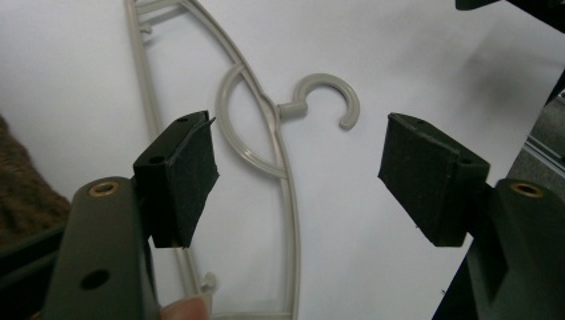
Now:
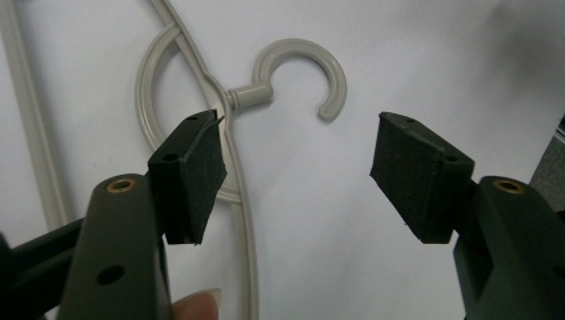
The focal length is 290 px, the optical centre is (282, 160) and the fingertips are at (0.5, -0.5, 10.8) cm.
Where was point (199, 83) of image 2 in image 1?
[257, 101]
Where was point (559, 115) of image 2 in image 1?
[526, 131]
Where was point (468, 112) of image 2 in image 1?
[454, 128]
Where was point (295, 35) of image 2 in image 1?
[322, 71]
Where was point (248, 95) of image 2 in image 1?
[291, 108]
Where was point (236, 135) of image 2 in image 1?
[282, 136]
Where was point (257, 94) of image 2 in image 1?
[297, 108]
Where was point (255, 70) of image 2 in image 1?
[295, 92]
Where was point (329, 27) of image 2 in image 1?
[346, 66]
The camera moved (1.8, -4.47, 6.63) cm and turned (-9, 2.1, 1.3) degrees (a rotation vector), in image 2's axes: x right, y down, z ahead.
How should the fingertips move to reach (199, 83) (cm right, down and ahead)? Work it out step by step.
In image 1: (257, 101)
Lens distortion: small
With the camera's turn undone = (257, 101) rotated by (9, -2.1, -1.3) degrees = (243, 52)
Parallax in x = 243 - 199 = 44 px
Pixels from centre = 243 - 282 = -39 px
Depth = (focal length * move right - pixels from centre * move ahead) / parallax = (290 * 1.8 - (-39) * 6.63) / 44 = (522 - (-258.57)) / 44 = 780.57 / 44 = 17.7 cm
Right of the camera = (x - centre x) * depth / focal length = (199 - 282) * 17.7 / 290 = -5.1 cm
Down from the camera = (y - centre y) * depth / focal length = (83 - 160) * 17.7 / 290 = -4.7 cm
Offset = (right, down, depth) - fingertips = (-5.1, -4.7, 17.7) - (0.5, -0.5, 10.8) = (-5.6, -4.2, 6.9) cm
Between the fingers? no
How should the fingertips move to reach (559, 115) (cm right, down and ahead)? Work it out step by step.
In image 1: (526, 131)
Lens distortion: small
With the camera's turn undone = (526, 131) rotated by (9, -2.1, -1.3) degrees = (514, 80)
Parallax in x = 514 - 559 = -45 px
Pixels from centre = 514 - 282 = 232 px
Depth = (focal length * move right - pixels from centre * move ahead) / parallax = (290 * 1.8 - 232 * 6.63) / (-45) = (522 - 1538.16) / (-45) = -1016.16 / (-45) = 22.6 cm
Right of the camera = (x - centre x) * depth / focal length = (559 - 282) * 22.6 / 290 = 21.6 cm
Down from the camera = (y - centre y) * depth / focal length = (115 - 160) * 22.6 / 290 = -3.5 cm
Offset = (right, down, depth) - fingertips = (21.6, -3.5, 22.6) - (0.5, -0.5, 10.8) = (21.1, -3.0, 11.8) cm
Between the fingers? no
